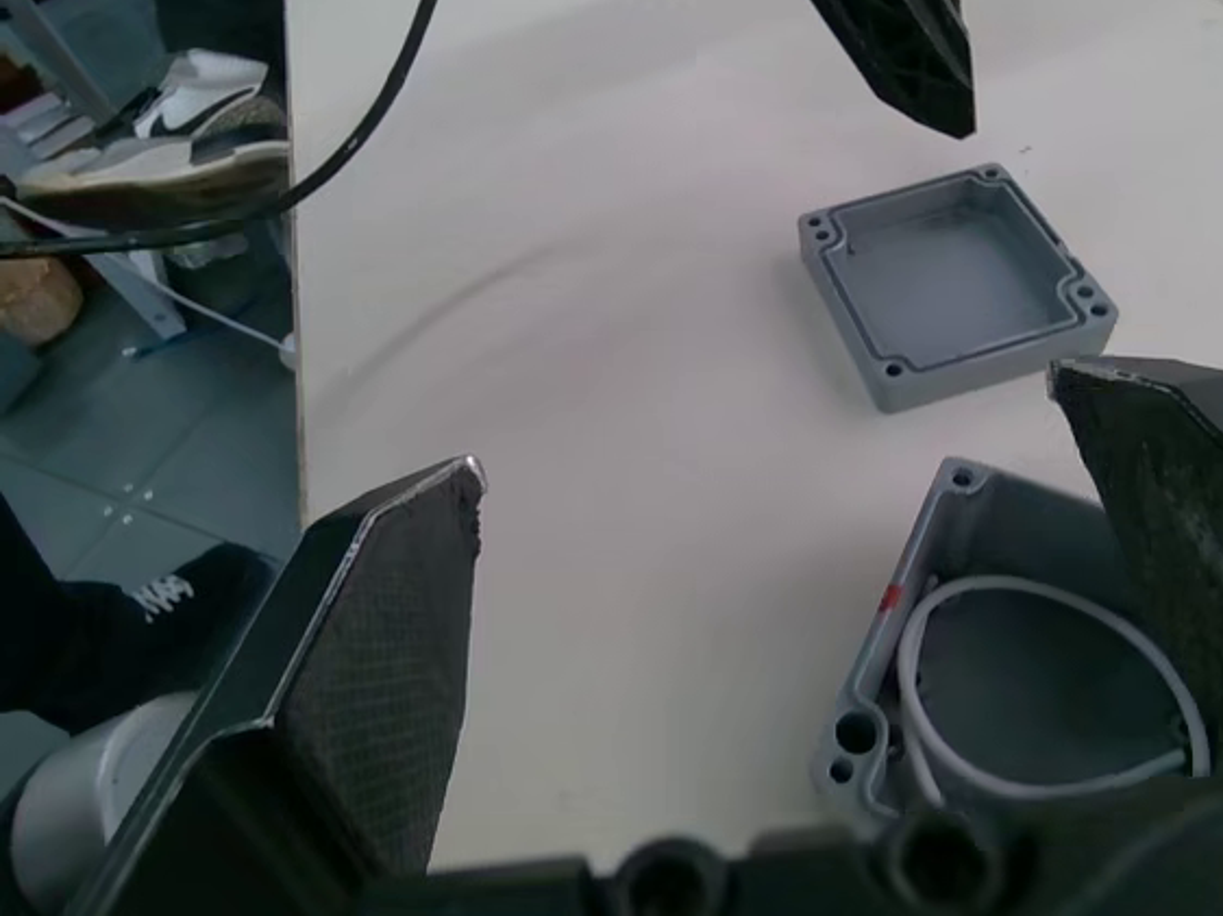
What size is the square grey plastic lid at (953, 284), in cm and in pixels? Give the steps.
Physical size: about 7.2 cm
Edge pixels: (834, 318), (1067, 252)
Size in pixels = sqrt((1067 - 834)^2 + (318 - 252)^2) = 242 px
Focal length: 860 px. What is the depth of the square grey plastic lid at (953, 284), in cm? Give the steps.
Depth = focal length * physical size / size in pixels = 860 * 7.2 / 242 = 25.6 cm
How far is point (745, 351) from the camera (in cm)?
25.3
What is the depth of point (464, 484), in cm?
10.2
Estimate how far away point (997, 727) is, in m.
0.173
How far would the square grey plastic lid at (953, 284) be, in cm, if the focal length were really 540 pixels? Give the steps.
Depth = focal length * physical size / size in pixels = 540 * 7.2 / 242 = 16.1 cm
